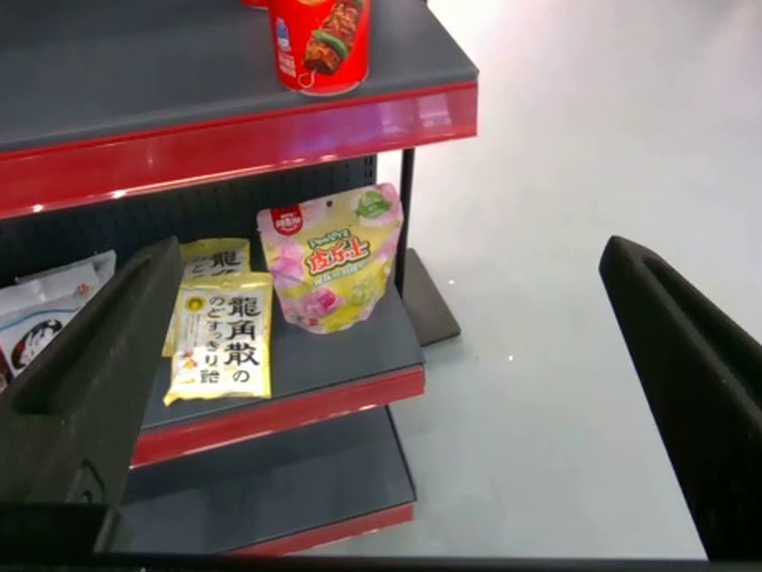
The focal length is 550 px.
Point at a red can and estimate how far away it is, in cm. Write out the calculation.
Location: (318, 4)
Edge pixels: (273, 35), (367, 35)
Size in the image = 367 - 273 = 94 px
Physical size: about 6.3 cm
Distance = focal length * physical size / size in the image = 550 * 6.3 / 94 = 36.9 cm
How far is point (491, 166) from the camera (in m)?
1.85
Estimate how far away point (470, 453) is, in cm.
125.2
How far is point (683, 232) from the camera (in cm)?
169.9
